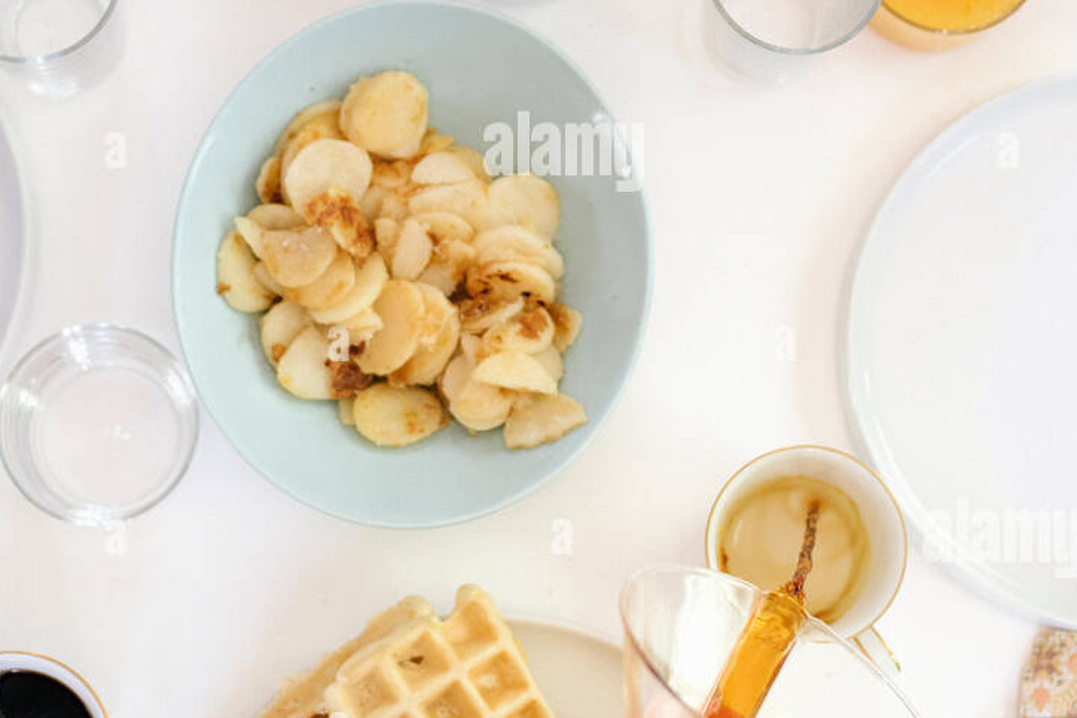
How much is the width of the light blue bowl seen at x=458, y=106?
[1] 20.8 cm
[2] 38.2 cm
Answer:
[1] 20.8 cm
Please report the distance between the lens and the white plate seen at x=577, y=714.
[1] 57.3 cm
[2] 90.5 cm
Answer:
[2] 90.5 cm
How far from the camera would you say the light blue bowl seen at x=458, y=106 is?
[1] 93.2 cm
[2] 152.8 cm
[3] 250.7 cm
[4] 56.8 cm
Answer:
[1] 93.2 cm
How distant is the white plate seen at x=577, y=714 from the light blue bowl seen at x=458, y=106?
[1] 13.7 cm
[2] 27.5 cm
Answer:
[2] 27.5 cm
